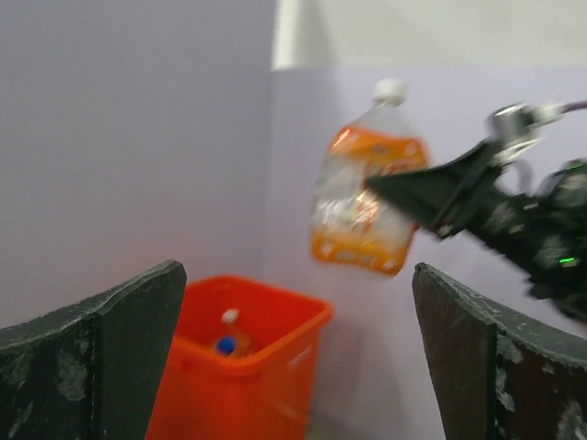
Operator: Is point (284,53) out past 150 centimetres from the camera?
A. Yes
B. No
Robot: B
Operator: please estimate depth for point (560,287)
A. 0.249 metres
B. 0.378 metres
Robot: B
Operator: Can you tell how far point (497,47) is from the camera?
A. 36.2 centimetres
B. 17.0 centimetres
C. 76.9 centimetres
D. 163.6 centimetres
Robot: C
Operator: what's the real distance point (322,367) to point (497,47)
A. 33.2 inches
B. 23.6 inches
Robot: A
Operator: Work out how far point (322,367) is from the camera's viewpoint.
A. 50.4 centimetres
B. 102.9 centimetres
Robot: B
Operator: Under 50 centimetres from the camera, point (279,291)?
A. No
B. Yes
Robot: A
